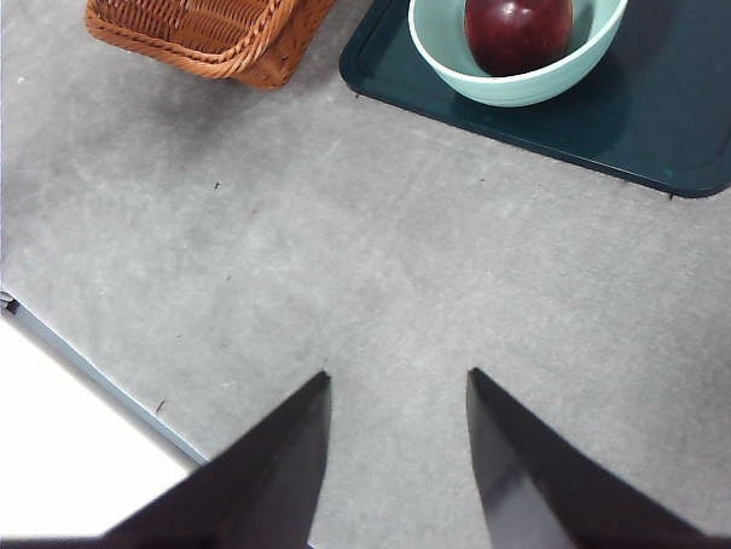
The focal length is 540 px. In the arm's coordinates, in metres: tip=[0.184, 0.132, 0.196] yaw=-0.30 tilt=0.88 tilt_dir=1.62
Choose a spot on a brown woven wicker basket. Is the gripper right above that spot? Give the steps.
Brown woven wicker basket: pixel (191, 22)
Going straight down, the gripper lands at: (527, 457)
Offset right in the image ≈ -0.244 m
Offset up in the image ≈ 0.348 m
Image right, in the arm's axes = (cos(yaw), sin(yaw)) = (cos(-0.30), sin(-0.30)) = (0.955, -0.296)
Image up, in the arm's axes = (-sin(yaw), cos(yaw)) = (0.296, 0.955)
Move = offset right × image right + offset up × image up = -0.244 × (0.955, -0.296) + 0.348 × (0.296, 0.955) = (-0.130, 0.405) m
Target = tip + move = (0.184, 0.132) + (-0.130, 0.405) = (0.054, 0.537) m
Length of the move = √((-0.130)² + 0.405²) = 0.425 m
Lined up (within 0.02 m)? 0.425 ≥ 0.02, so no
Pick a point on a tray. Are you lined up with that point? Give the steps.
Tray: pixel (669, 114)
Going straight down, the gripper lands at: (527, 457)
Offset right in the image ≈ 0.094 m
Offset up in the image ≈ 0.176 m
Image right, in the arm's axes = (cos(yaw), sin(yaw)) = (cos(-0.30), sin(-0.30)) = (0.955, -0.296)
Image up, in the arm's axes = (-sin(yaw), cos(yaw)) = (0.296, 0.955)
Move = offset right × image right + offset up × image up = 0.094 × (0.955, -0.296) + 0.176 × (0.296, 0.955) = (0.142, 0.140) m
Target = tip + move = (0.184, 0.132) + (0.142, 0.140) = (0.326, 0.272) m
Length of the move = √(0.142² + 0.140²) = 0.199 m
Lined up (within 0.02 m)? 0.199 ≥ 0.02, so no
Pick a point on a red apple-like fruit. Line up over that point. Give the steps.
Red apple-like fruit: pixel (516, 7)
Going straight down, the gripper lands at: (527, 457)
Offset right in the image ≈ 0.025 m (measured parallel to the ground, though from here the point appears left of the landing spot)
Offset up in the image ≈ 0.217 m
Image right, in the arm's axes = (cos(yaw), sin(yaw)) = (cos(-0.30), sin(-0.30)) = (0.955, -0.296)
Image up, in the arm's axes = (-sin(yaw), cos(yaw)) = (0.296, 0.955)
Move = offset right × image right + offset up × image up = 0.025 × (0.955, -0.296) + 0.217 × (0.296, 0.955) = (0.088, 0.200) m
Target = tip + move = (0.184, 0.132) + (0.088, 0.200) = (0.272, 0.332) m
Length of the move = √(0.088² + 0.200²) = 0.219 m
Lined up to begin with (within 0.02 m)? 0.219 ≥ 0.02, so no
